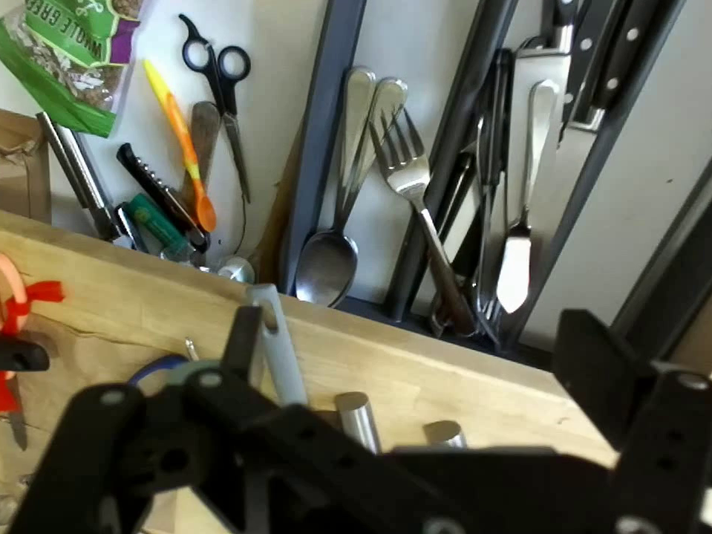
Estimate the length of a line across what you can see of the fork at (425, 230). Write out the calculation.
Actual size ≈ 20.7 cm
Edges: (391, 125), (460, 335)
Apparent size = √((460 - 391)² + (335 - 125)²) = 221 px
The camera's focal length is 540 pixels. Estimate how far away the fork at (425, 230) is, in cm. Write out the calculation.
Depth = focal length × actual size / apparent size = 540 × 20.7 / 221 = 50.6 cm
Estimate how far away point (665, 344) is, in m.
0.45
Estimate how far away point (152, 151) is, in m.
0.53
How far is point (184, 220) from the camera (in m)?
0.54
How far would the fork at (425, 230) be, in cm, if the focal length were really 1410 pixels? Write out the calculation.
Depth = focal length × actual size / apparent size = 1410 × 20.7 / 221 = 132.1 cm
